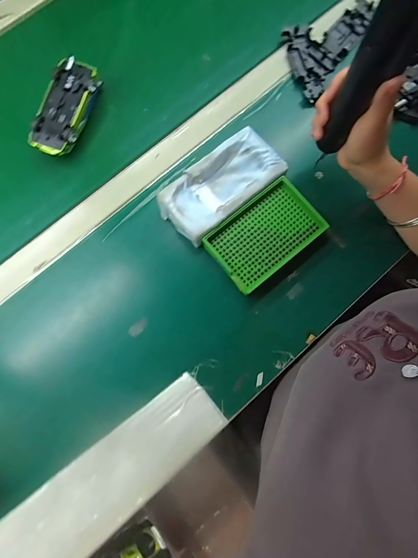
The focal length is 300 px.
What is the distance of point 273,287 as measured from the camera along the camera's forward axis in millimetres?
391

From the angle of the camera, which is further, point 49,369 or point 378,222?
point 49,369

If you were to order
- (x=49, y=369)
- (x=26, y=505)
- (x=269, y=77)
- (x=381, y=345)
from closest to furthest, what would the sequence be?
(x=381, y=345) → (x=26, y=505) → (x=269, y=77) → (x=49, y=369)

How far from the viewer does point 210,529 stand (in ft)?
1.731

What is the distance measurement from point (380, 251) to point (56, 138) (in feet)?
1.508

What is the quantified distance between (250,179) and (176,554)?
625 millimetres

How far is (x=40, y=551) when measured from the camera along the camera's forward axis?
33.8 cm

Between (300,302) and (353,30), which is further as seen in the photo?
(353,30)

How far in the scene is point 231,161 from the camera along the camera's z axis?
1.290ft

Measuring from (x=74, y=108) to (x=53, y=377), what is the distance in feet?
1.537

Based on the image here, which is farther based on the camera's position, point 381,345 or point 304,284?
point 304,284

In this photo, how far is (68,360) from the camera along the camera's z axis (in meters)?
0.592

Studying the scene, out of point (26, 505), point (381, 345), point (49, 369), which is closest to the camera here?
point (381, 345)

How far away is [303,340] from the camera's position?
37.6 centimetres

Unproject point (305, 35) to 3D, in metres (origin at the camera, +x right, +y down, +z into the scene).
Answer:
(0.142, -0.358, 0.436)

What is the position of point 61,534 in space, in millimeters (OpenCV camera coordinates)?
(-172, 300, 347)

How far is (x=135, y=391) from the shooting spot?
0.627 m

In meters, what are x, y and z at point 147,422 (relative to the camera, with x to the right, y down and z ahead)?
(-0.073, 0.171, 0.354)

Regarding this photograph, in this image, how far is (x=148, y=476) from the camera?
0.355 m

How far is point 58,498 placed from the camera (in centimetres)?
35.0

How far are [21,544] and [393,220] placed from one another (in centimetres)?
58.1

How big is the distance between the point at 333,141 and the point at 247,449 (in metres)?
0.468

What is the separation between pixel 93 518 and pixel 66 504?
0.036m
